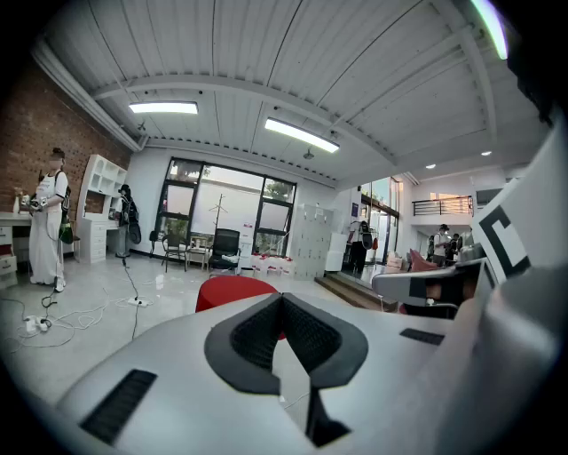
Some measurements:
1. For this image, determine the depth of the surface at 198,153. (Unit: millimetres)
2655
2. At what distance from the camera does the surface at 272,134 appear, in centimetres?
213.6
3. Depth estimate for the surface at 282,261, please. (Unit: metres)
3.096
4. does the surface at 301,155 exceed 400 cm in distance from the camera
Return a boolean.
false
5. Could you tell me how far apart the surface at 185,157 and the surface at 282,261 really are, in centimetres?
356.6
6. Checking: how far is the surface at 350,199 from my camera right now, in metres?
3.947
